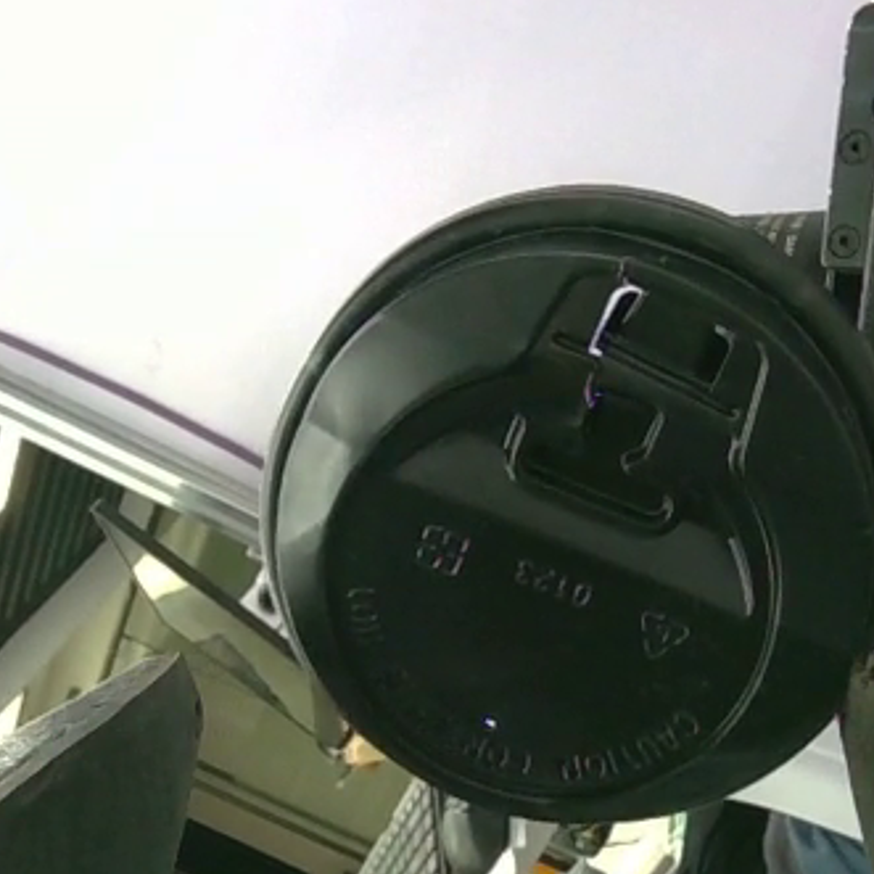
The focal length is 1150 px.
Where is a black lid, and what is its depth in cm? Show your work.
Pixel: (576, 532)
Edge pixels: (556, 816), (601, 192)
Span in pixels = √((601 - 556)² + (816 - 192)²) = 626 px
Real span ≈ 8.3 cm
Depth = focal length × real span / span in pixels = 1150 × 8.3 / 626 = 15.2 cm
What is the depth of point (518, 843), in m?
0.76
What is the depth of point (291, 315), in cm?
80.6
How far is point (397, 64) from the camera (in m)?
0.70
